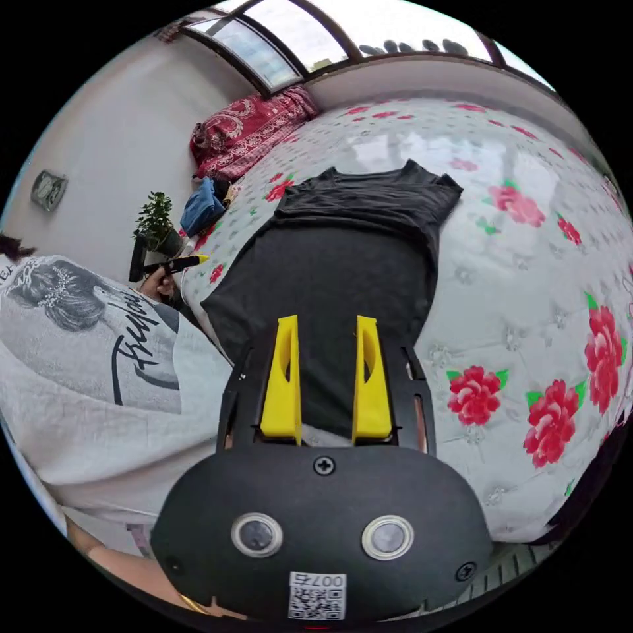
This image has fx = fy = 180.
For this image, determine the depth of the surface at (455, 387).
[A] 7cm
[B] 17cm
[C] 11cm
-> [B] 17cm
What's the depth to the surface at (430, 302)?
[A] 75cm
[B] 39cm
[C] 21cm
[D] 143cm
-> [C] 21cm
Between the surface at (415, 279) and the surface at (394, 196), what's the distance?
[A] 31cm
[B] 17cm
[C] 56cm
-> [B] 17cm
